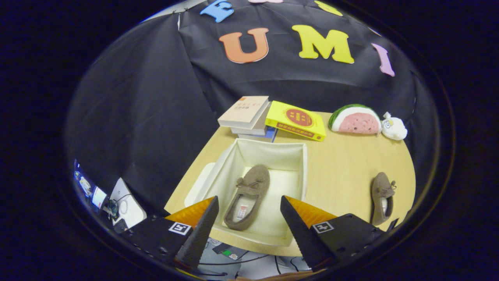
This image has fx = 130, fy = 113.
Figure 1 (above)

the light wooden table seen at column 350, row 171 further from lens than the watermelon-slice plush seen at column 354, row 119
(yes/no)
No.

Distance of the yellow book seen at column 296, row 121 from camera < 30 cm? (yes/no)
No.

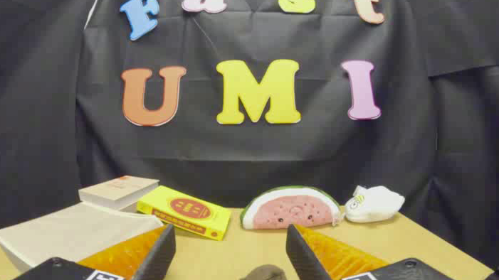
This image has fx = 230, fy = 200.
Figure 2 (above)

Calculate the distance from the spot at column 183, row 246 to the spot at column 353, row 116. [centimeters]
Around 88.4 cm.

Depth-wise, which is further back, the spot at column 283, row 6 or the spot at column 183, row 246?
The spot at column 283, row 6.

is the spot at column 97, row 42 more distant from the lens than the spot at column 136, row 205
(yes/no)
Yes.

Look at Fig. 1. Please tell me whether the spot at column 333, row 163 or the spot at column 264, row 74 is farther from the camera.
The spot at column 264, row 74.

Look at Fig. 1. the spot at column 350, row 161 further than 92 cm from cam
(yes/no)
No.

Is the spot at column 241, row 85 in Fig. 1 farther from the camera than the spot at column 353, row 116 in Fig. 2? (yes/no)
No.

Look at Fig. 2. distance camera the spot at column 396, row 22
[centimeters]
Around 90.1 cm.

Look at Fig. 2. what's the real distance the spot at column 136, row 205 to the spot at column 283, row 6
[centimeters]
Around 119.6 cm.

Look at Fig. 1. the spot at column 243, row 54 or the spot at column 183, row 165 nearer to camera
The spot at column 243, row 54.

